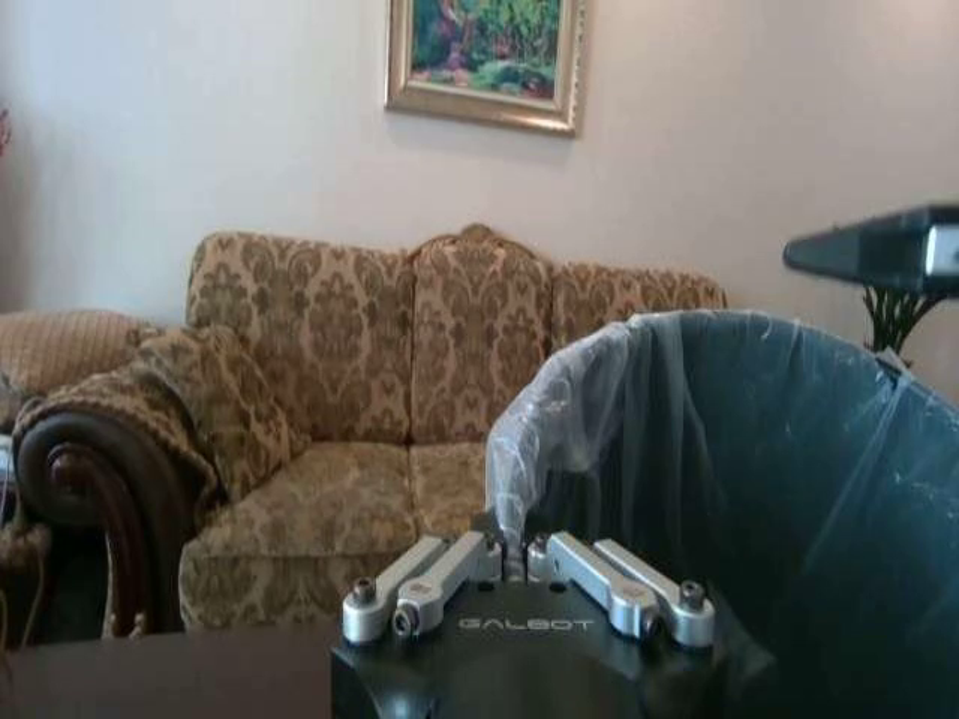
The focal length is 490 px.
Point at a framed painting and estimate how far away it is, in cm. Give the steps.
Location: (484, 60)
Opposite edges: (389, 59), (580, 68)
Apparent size = sqrt((580 - 389)**2 + (68 - 59)**2) = 191 px
Real size ~ 80.1 cm
Distance from the camera = focal length * real size / apparent size = 490 * 80.1 / 191 = 205.5 cm
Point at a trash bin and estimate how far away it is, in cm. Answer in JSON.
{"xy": [776, 468], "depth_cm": 29.6}
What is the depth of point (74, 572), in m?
1.14
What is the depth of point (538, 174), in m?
2.13
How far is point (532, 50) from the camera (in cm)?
204.7
